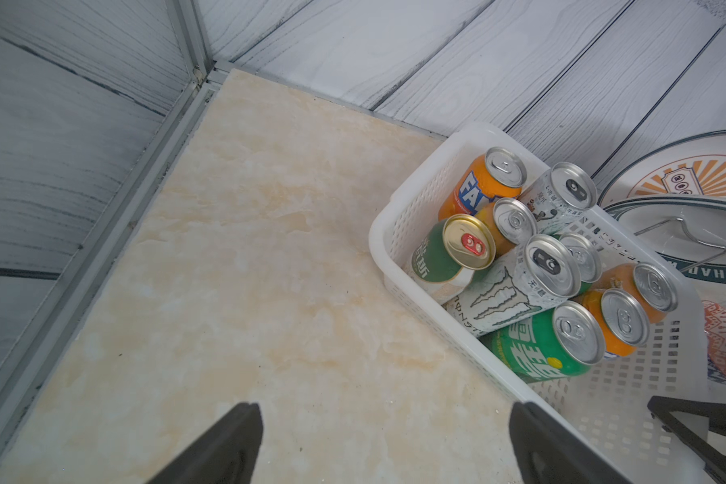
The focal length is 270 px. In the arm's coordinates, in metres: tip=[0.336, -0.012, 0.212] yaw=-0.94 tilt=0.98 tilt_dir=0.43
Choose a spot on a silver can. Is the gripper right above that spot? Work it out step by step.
Silver can: at (531, 279)
Where the gripper would land: (319, 405)
Offset right in the image ≈ 0.150 m
Offset up in the image ≈ 0.085 m
Image right, in the arm's axes = (cos(yaw), sin(yaw)) = (cos(-0.94), sin(-0.94)) = (0.590, -0.808)
Image up, in the arm's axes = (-sin(yaw), cos(yaw)) = (0.808, 0.590)
Move = offset right · image right + offset up · image up = 0.150 · (0.590, -0.808) + 0.085 · (0.808, 0.590) = (0.157, -0.071) m
New position = tip + move = (0.336, -0.012) + (0.157, -0.071) = (0.493, -0.083) m
Distance to move = √(0.157² + (-0.071)²) = 0.172 m
Lined up (within 0.02 m)? 0.172 ≥ 0.02, so no
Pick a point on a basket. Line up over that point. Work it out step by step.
Basket: at (595, 402)
Where the gripper would land: (319, 405)
Offset right in the image ≈ 0.286 m
Offset up in the image ≈ 0.002 m
Image right, in the arm's axes = (cos(yaw), sin(yaw)) = (cos(-0.94), sin(-0.94)) = (0.590, -0.808)
Image up, in the arm's axes = (-sin(yaw), cos(yaw)) = (0.808, 0.590)
Move = offset right · image right + offset up · image up = 0.286 · (0.590, -0.808) + 0.002 · (0.808, 0.590) = (0.170, -0.230) m
New position = tip + move = (0.336, -0.012) + (0.170, -0.230) = (0.506, -0.242) m
Distance to move = √(0.170² + (-0.230)²) = 0.286 m
Already lined up (within 0.02 m)? 0.286 ≥ 0.02, so no
